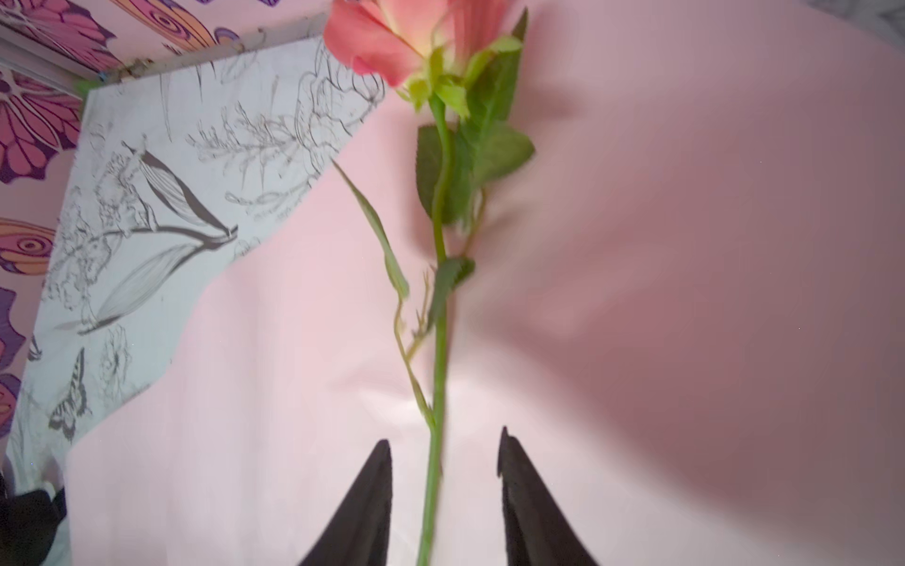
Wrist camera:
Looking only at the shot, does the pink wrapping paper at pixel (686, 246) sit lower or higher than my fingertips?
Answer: higher
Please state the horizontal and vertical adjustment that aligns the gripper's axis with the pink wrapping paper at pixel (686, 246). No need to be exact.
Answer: right 0.09 metres, then up 0.05 metres
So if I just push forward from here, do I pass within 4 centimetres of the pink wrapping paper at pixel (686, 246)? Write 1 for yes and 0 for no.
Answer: 0
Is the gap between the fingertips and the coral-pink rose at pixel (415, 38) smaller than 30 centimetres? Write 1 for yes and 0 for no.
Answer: 1
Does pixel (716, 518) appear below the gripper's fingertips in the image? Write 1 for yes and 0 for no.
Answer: 1
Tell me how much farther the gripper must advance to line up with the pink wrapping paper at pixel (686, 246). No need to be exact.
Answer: approximately 0.04 metres
